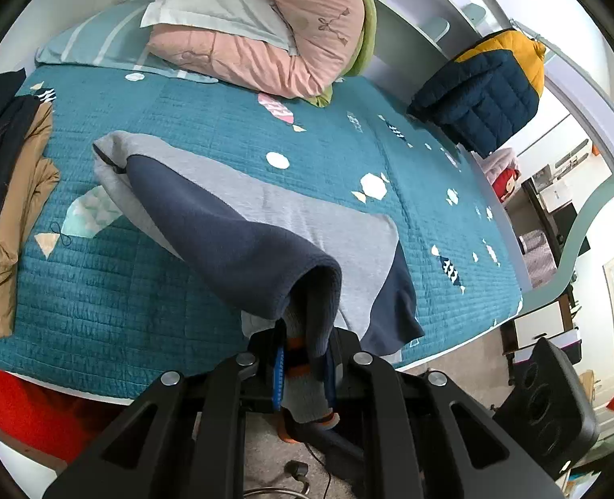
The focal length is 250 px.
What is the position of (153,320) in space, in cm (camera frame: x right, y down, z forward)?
(-15.1, 7.0, 20.3)

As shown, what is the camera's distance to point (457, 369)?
1138mm

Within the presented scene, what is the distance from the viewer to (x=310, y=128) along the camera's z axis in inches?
19.54

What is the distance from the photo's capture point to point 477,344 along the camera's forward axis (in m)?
1.366

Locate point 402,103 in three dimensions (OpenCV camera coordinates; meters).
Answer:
(0.503, -0.763, 1.063)

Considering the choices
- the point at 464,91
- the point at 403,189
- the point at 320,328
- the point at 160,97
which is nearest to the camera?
the point at 320,328

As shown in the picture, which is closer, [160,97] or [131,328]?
[131,328]

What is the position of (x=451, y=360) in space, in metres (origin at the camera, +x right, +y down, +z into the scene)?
(0.834, 0.633, 1.138)

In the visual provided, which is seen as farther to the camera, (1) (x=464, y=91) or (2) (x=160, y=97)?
(1) (x=464, y=91)

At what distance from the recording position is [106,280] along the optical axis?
190 mm

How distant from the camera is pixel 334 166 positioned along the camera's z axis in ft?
1.558

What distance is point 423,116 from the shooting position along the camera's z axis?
35.84 inches

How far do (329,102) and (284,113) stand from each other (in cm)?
17.1

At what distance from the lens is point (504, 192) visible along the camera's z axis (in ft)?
4.860

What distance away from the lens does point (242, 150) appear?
0.366 meters

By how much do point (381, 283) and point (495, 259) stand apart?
855mm

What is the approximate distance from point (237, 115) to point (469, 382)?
5.868ft

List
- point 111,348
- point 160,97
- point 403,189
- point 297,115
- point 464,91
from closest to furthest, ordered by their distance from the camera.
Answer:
point 111,348
point 160,97
point 297,115
point 403,189
point 464,91

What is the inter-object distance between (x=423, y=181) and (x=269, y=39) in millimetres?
590

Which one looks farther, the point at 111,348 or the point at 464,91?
the point at 464,91

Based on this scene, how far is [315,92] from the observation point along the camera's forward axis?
1.547 ft

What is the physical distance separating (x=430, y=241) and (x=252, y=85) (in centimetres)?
54.0

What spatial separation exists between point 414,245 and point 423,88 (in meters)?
0.791
